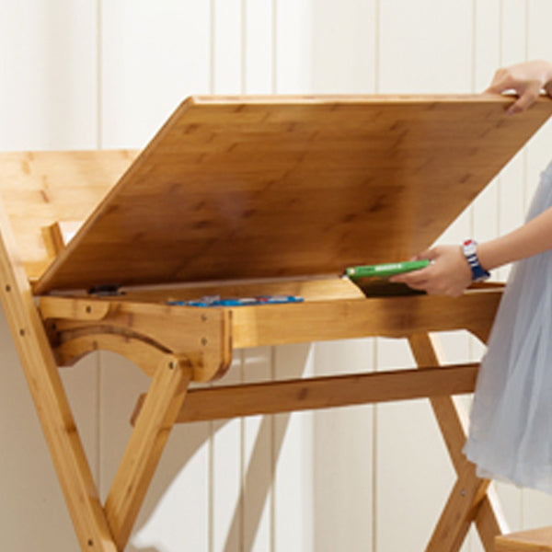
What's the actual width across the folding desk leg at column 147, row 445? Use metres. It measures about 0.05 m.
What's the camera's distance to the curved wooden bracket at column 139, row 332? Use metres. 2.44 m or so.
